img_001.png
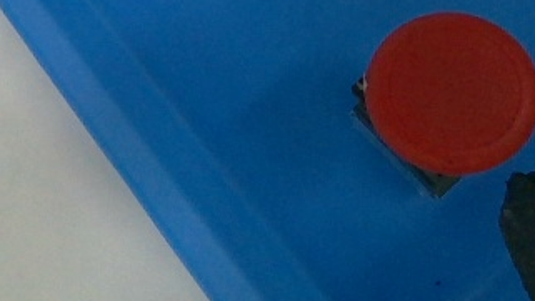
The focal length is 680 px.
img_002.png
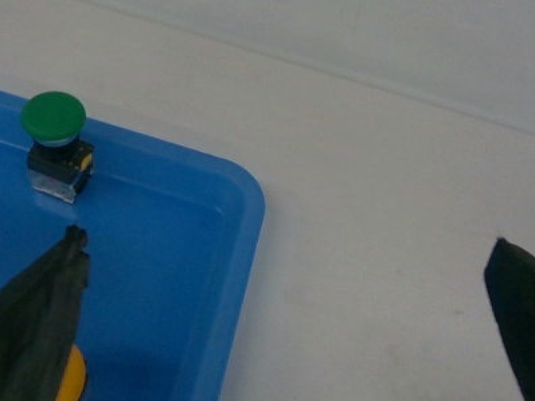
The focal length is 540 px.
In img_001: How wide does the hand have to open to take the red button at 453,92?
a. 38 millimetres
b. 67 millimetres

a.

